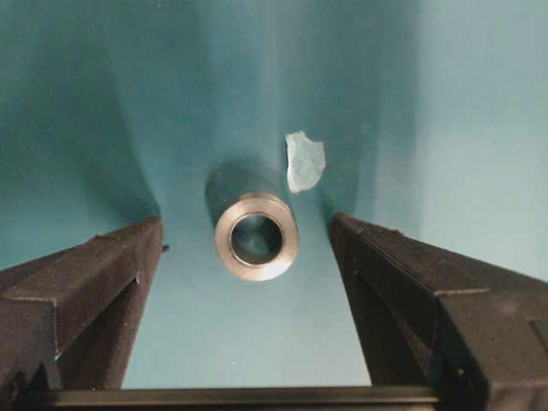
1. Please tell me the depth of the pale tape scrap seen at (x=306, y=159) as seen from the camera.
17 cm, roughly.
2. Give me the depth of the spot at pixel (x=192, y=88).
Maybe 17 cm.
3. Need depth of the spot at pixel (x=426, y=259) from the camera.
That's 12 cm.
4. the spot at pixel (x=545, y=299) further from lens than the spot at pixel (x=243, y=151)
no
